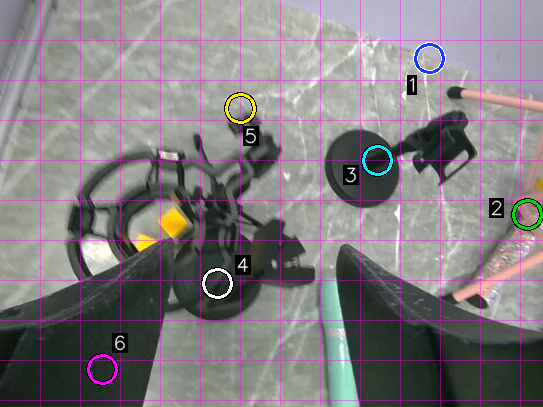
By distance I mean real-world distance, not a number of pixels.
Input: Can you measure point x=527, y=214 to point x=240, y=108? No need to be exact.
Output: 17 inches
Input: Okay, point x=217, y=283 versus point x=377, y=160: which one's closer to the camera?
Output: point x=217, y=283
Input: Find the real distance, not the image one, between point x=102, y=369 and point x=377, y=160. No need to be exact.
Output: 18 inches
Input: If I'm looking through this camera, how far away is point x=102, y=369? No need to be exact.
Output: 3 inches
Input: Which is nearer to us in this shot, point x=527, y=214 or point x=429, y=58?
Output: point x=527, y=214
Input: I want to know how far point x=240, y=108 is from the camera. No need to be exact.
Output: 20 inches
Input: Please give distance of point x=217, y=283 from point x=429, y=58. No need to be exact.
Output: 23 inches
